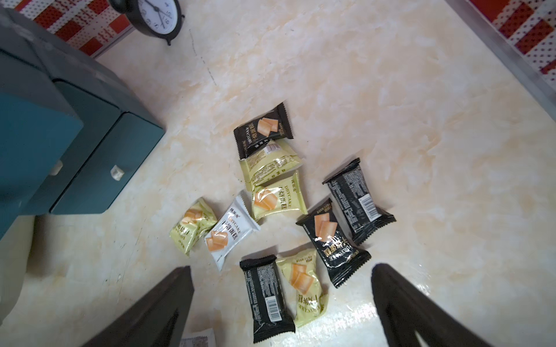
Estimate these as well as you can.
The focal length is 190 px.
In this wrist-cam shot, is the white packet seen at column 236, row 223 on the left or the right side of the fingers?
left
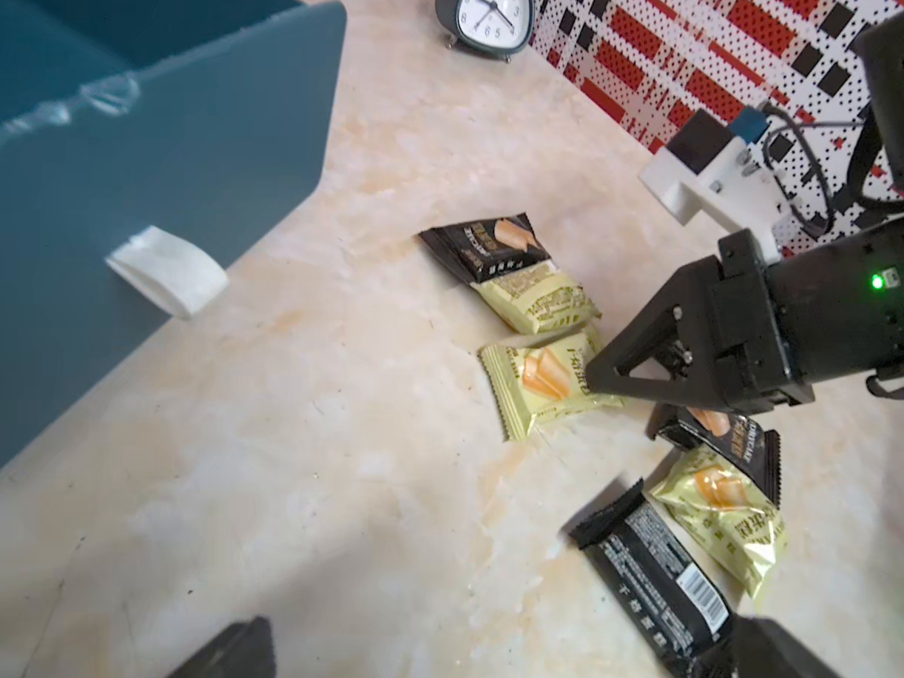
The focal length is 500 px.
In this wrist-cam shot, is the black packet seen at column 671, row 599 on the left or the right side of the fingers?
right
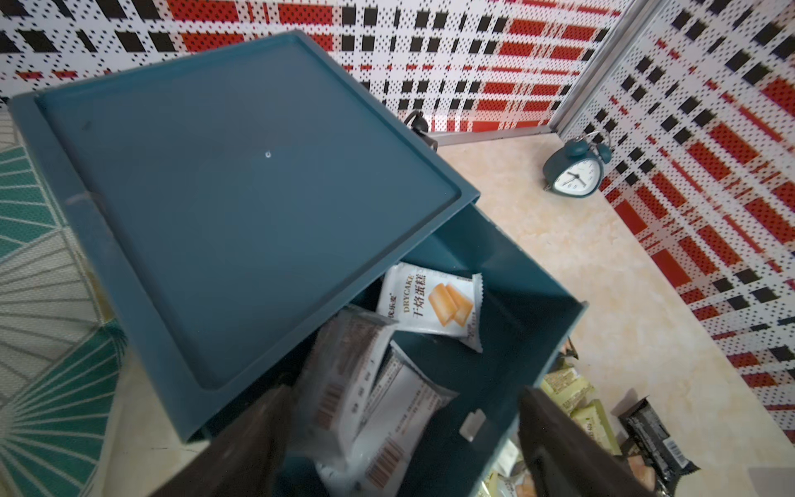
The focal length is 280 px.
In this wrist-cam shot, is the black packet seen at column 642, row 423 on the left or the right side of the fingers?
right
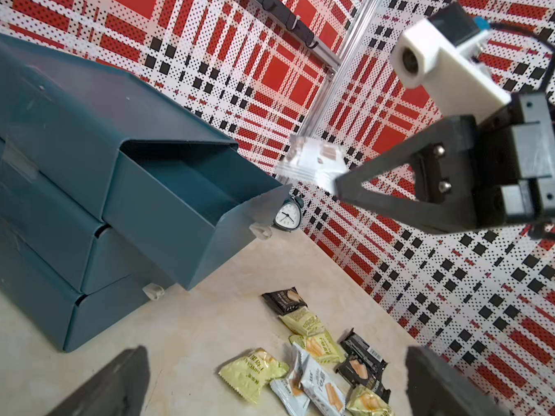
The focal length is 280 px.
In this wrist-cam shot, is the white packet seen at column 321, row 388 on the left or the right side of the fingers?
right
